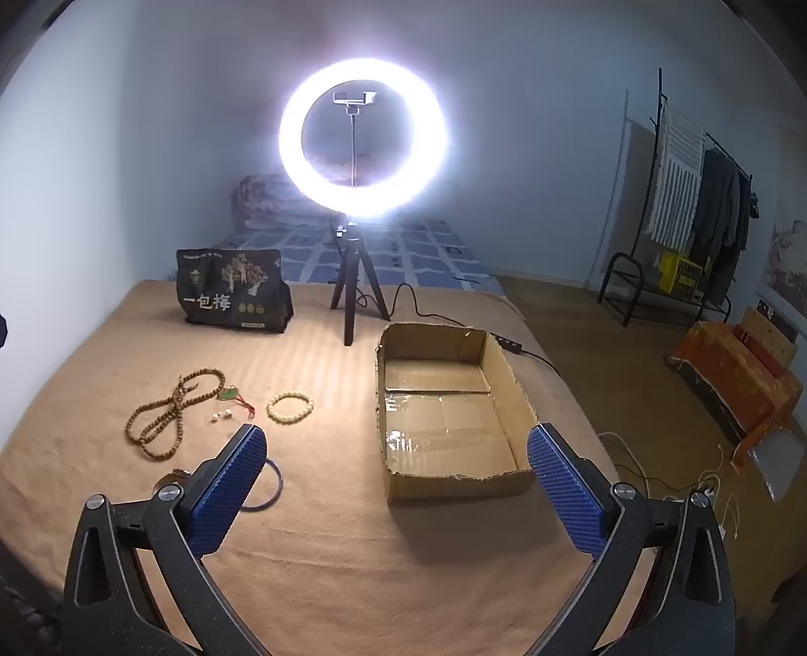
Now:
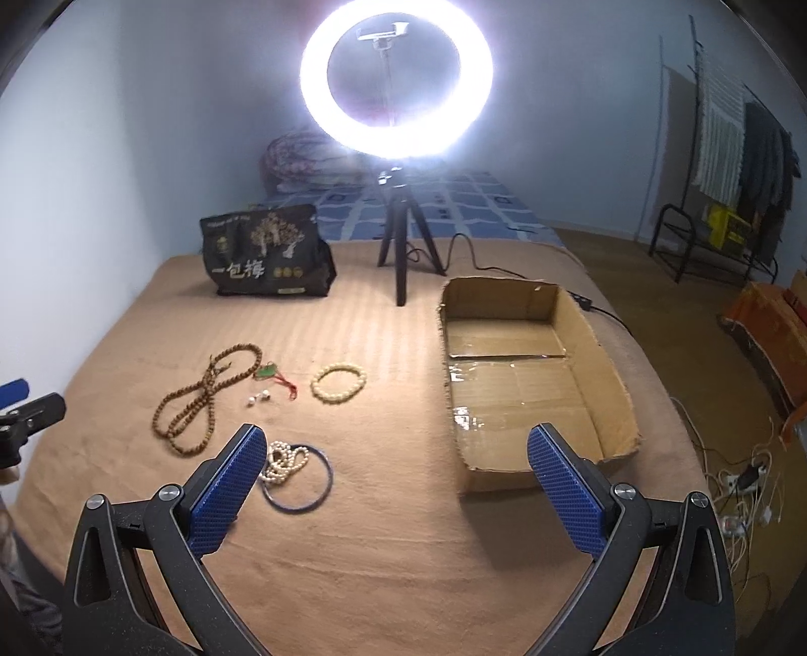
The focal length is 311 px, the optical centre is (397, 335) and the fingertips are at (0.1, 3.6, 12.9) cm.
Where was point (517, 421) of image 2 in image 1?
[440, 445]
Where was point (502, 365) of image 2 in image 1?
[431, 399]
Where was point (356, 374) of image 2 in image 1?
[306, 401]
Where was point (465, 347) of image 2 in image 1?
[400, 382]
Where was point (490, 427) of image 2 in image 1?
[417, 448]
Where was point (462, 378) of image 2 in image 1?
[395, 408]
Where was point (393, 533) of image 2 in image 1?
[333, 530]
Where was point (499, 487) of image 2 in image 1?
[421, 496]
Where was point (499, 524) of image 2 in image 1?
[421, 527]
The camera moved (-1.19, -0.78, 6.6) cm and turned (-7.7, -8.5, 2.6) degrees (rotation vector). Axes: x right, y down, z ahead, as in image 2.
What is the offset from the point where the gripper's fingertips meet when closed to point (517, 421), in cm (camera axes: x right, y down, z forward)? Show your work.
Same point in image 1: (440, 445)
Lens distortion: too large to triangulate
Estimated depth ≈ 29.1 cm
Right of the camera ≈ 12.2 cm
Down from the camera ≈ 8.8 cm
Offset = (right, down, depth) − fingertips = (12.2, 8.8, 29.1) − (0.1, 3.6, 12.9) = (12.1, 5.2, 16.2) cm
Would the fingertips close on that exact spot? no
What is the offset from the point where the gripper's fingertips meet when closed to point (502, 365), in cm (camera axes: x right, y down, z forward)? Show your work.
Same point in image 1: (431, 399)
Lens distortion: too large to triangulate
Estimated depth ≈ 35.2 cm
Right of the camera ≈ 12.5 cm
Down from the camera ≈ 3.6 cm
Offset = (right, down, depth) − fingertips = (12.5, 3.6, 35.2) − (0.1, 3.6, 12.9) = (12.4, 0.0, 22.3) cm
Would the fingertips close on that exact spot? no
